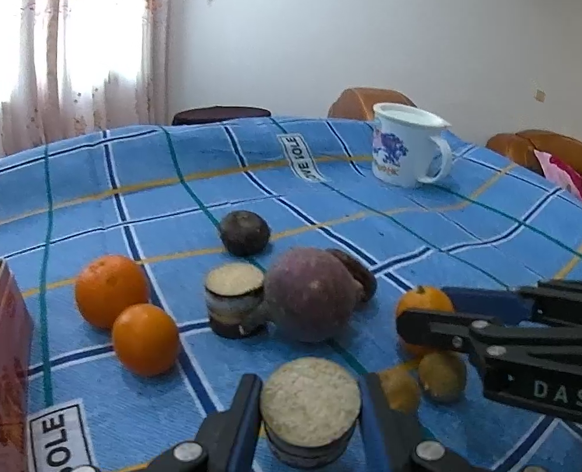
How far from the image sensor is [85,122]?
1467mm

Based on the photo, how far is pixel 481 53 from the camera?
215.6 cm

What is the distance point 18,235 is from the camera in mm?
283

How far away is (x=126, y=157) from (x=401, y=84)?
7.825 feet

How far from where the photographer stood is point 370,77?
2312mm

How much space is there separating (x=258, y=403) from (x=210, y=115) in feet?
6.97

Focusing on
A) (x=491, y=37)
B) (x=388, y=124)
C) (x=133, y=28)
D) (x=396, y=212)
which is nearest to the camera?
(x=396, y=212)

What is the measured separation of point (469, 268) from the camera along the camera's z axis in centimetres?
25.9

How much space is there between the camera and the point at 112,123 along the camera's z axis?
70.45 inches

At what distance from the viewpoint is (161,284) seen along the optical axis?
225mm

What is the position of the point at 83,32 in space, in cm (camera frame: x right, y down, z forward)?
(-98.4, -101.6, 128.8)

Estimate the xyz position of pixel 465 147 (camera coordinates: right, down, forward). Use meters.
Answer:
(0.265, -0.146, 0.495)

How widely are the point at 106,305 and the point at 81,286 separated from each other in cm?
2.0

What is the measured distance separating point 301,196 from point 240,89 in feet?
7.47

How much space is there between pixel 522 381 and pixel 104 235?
0.31 m

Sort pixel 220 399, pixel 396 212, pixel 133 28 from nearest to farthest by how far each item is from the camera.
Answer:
1. pixel 220 399
2. pixel 396 212
3. pixel 133 28

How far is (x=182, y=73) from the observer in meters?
2.32

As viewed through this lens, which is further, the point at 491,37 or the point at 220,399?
the point at 491,37

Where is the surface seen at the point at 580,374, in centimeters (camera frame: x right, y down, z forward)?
(8.5, 3.7, 7.3)

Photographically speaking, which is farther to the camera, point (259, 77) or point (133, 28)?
point (259, 77)

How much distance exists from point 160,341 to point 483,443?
6.37 inches

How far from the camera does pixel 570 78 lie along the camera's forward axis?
2.12 metres
